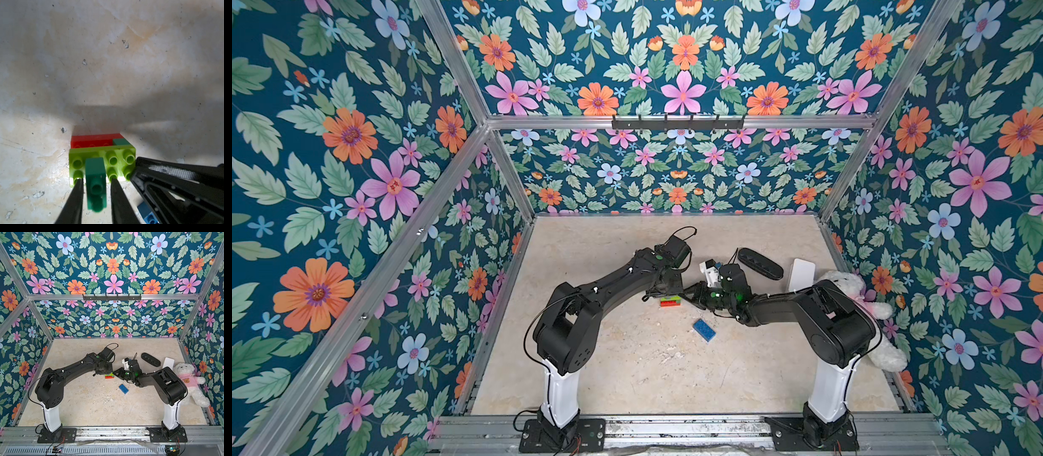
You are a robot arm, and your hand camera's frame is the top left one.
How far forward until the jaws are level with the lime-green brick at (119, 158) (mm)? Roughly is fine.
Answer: about 26 mm
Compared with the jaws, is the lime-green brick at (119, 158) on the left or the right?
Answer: right
